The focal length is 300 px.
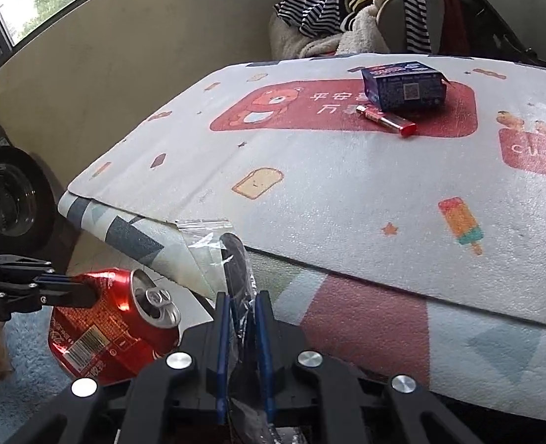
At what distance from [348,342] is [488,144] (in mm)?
228

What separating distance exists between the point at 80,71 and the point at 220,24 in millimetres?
610

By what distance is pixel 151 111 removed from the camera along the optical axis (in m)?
1.158

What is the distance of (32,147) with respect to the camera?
1.066 meters

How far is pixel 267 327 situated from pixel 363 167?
7.98 inches

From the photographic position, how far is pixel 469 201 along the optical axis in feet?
0.632

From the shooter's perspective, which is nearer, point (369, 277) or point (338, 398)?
point (338, 398)

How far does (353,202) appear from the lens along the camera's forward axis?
0.760 ft

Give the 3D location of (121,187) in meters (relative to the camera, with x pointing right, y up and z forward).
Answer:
(-0.213, 0.050, 0.393)

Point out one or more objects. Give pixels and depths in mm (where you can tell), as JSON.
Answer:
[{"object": "clear plastic wrapper", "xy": [209, 243]}, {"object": "red lighter", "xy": [387, 121], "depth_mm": 295}, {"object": "washing machine", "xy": [4, 198]}, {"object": "blue box", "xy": [404, 89], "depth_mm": 287}, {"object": "padded table cover", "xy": [339, 186], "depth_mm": 251}]

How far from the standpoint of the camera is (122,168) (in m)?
0.454

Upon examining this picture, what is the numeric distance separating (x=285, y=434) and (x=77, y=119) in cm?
140.3

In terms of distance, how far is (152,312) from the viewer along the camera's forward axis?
18.5cm

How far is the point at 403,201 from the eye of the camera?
21.5 cm

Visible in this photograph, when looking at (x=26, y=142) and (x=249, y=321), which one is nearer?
(x=249, y=321)

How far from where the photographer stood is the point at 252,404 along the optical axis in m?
0.095

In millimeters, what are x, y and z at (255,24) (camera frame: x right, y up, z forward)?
(-52, 796, 1046)

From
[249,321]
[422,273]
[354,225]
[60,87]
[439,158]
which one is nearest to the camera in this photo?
[249,321]
